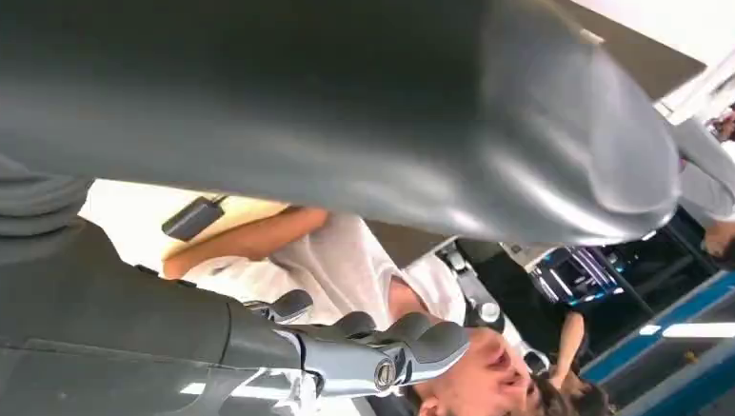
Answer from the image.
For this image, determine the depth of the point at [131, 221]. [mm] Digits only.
481

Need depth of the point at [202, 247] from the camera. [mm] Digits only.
595

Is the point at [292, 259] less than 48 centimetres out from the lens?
No

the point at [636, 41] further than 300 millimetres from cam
Yes

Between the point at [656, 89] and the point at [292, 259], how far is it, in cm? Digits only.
52.9

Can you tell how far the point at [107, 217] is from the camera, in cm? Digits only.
45.4

